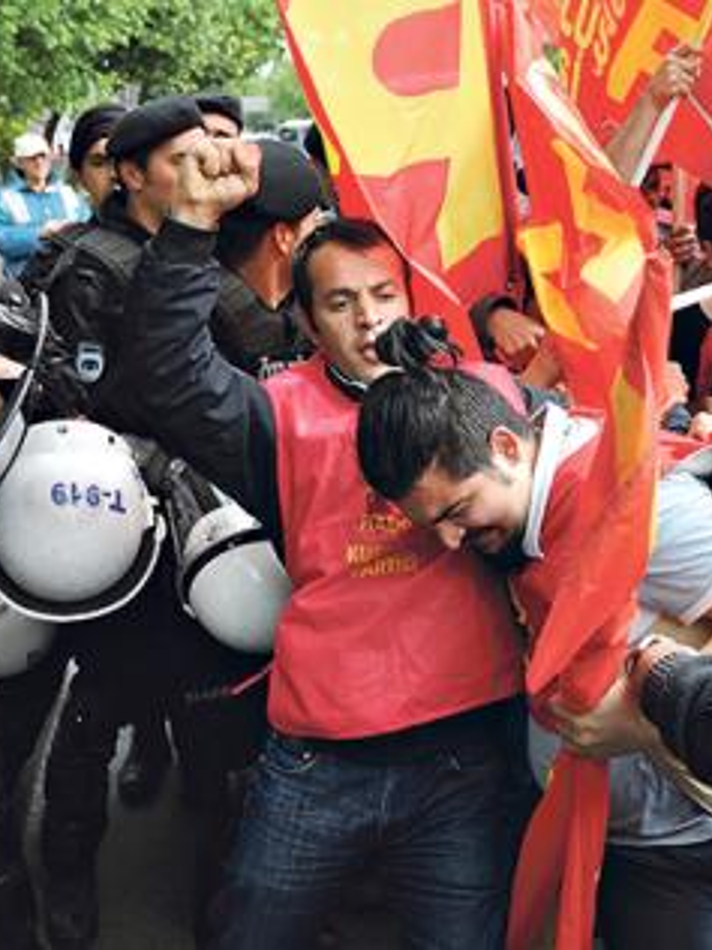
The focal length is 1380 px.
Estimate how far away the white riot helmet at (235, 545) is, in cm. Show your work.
Edges: (170, 461), (270, 652)
Actual size ≈ 40.5 cm
Size in pixels = sqrt((270 - 170)^2 + (652 - 461)^2) = 216 px
Depth = focal length * actual size / size in pixels = 1380 * 40.5 / 216 = 258.8 cm
